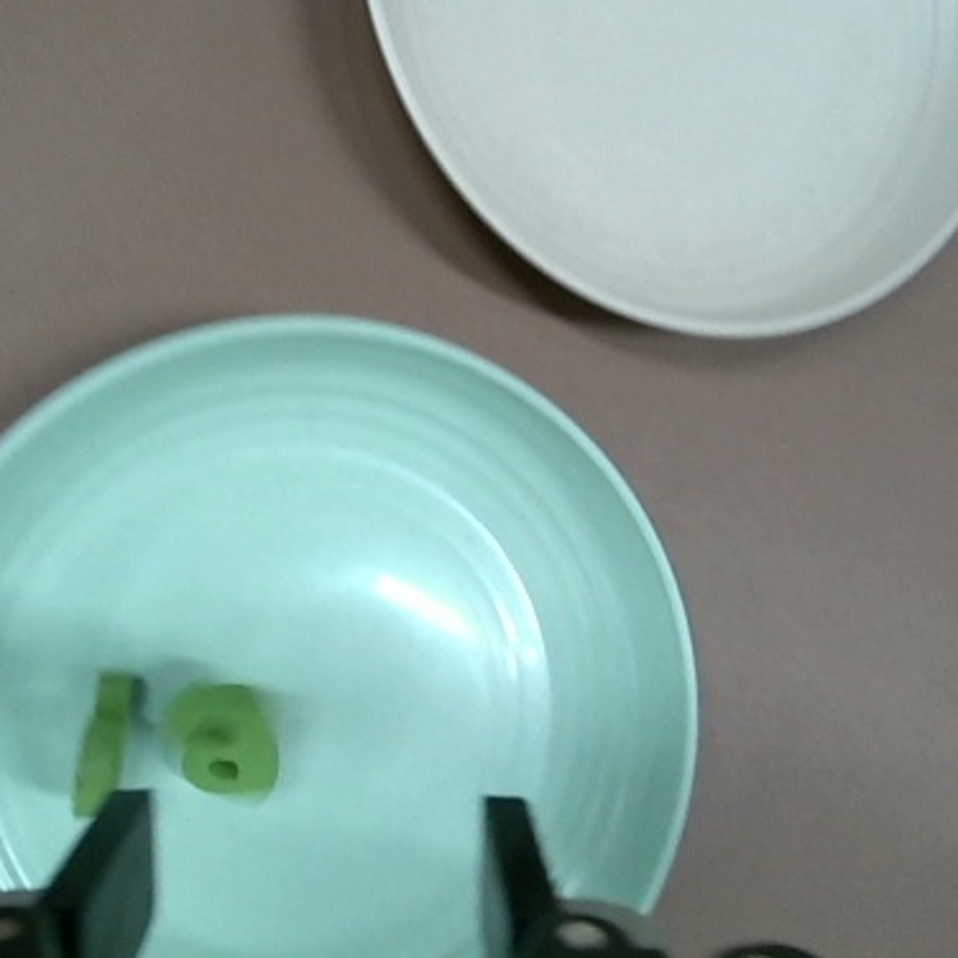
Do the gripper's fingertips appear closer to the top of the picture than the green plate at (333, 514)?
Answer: No.
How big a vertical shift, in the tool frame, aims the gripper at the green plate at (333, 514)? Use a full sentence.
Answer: Measured in the wrist cam image, the green plate's vertical distance from the end effector's aim line is 5.0 cm up.
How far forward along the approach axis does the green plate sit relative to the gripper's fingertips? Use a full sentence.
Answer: The green plate lies ahead of the gripper tips, along the gripper axis, by 9.3 cm.
